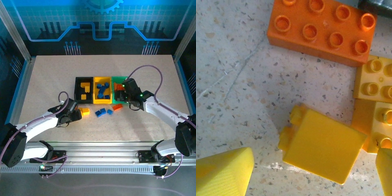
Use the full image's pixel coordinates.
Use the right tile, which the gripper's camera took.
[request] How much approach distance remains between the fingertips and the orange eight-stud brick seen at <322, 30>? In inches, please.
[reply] 1.3 inches
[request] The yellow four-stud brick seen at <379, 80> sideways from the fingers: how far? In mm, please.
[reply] Right 46 millimeters
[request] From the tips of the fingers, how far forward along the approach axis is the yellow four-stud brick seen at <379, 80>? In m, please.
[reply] 0.039 meters
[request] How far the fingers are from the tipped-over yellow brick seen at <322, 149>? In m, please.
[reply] 0.011 meters
